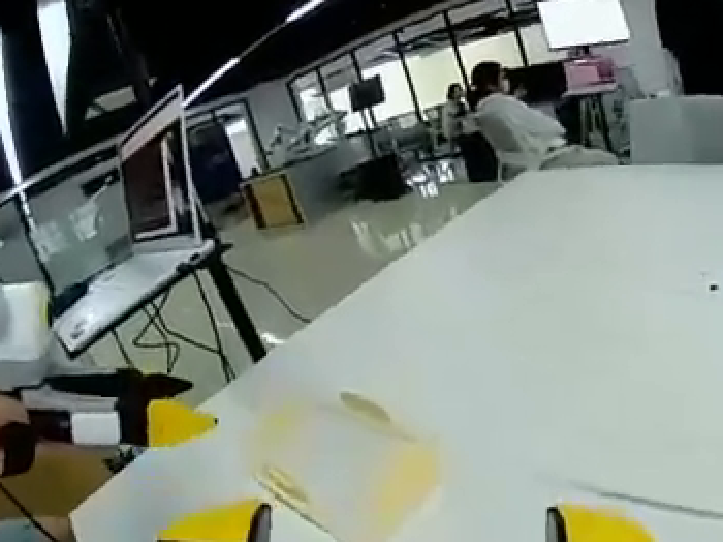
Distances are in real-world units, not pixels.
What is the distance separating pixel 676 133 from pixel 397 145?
4.510 metres

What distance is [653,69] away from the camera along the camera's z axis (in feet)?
11.216

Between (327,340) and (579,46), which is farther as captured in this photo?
(579,46)

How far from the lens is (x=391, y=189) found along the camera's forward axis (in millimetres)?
4723

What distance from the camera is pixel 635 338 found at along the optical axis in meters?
0.338

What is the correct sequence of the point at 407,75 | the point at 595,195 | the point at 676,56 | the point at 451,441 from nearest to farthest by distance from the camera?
the point at 451,441, the point at 595,195, the point at 676,56, the point at 407,75

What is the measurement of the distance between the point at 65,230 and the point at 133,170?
4923 mm

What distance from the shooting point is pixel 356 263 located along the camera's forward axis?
9.796ft

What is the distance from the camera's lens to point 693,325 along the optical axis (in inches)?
12.53

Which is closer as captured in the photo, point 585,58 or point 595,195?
point 595,195

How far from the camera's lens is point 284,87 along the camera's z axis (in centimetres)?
531.8

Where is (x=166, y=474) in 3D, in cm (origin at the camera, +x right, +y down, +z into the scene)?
(-20.5, 20.3, 37.9)

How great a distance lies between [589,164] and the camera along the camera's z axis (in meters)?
2.063

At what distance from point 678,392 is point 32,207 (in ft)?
19.397

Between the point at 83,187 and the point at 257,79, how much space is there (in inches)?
102.54

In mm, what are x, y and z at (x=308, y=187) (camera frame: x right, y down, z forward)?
(-576, -905, 4634)

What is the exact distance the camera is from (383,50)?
5.142 metres

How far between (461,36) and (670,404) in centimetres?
571.2

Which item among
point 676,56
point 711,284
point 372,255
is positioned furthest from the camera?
point 372,255

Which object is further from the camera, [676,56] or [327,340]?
[676,56]

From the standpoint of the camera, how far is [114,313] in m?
0.510

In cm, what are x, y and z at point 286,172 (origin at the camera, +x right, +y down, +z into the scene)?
(-79.9, -103.0, 444.9)

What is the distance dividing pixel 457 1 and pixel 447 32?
47.0 cm
